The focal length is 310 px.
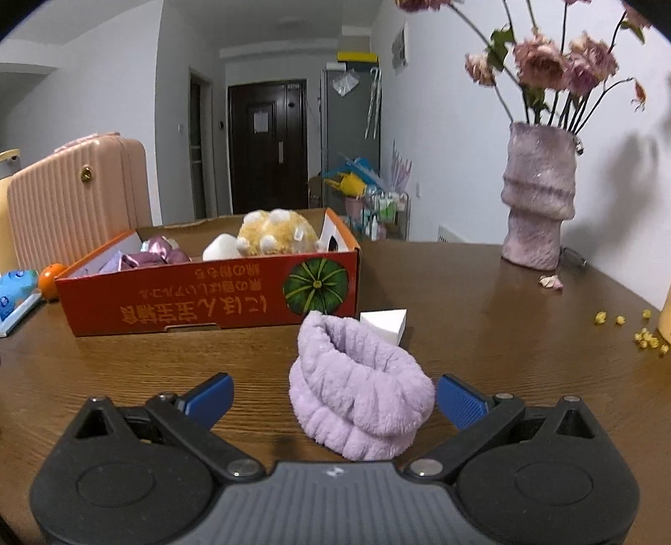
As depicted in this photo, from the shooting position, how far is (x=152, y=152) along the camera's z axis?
207.0 centimetres

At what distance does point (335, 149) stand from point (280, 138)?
1888 mm

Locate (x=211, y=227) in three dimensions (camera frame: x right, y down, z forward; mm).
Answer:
(-191, -115, 443)

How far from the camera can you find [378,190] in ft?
6.847

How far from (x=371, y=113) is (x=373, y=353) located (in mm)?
2908

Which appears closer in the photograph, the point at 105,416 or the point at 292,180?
the point at 105,416

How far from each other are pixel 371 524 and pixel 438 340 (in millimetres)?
238

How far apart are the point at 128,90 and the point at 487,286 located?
9.925 ft

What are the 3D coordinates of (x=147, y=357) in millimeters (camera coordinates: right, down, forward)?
(-167, 48, 237)

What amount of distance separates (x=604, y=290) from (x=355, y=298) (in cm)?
42.1

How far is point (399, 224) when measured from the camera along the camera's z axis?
1.897 m

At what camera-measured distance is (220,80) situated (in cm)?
335.2

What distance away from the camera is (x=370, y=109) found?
2.450 meters

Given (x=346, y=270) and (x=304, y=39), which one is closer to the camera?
(x=346, y=270)

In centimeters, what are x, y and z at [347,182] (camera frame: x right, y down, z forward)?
(9.1, -97.6, 240.9)

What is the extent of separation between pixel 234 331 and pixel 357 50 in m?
3.717

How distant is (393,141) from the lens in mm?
2150

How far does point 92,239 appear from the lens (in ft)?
1.230

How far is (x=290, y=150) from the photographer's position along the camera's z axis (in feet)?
13.493

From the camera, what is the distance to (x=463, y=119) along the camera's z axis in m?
1.025

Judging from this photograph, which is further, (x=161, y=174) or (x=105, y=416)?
(x=161, y=174)

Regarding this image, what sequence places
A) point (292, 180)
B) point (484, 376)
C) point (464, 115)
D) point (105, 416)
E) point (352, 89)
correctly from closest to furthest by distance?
point (105, 416) < point (484, 376) < point (464, 115) < point (352, 89) < point (292, 180)

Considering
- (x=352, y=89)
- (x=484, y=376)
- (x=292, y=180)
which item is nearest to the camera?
(x=484, y=376)
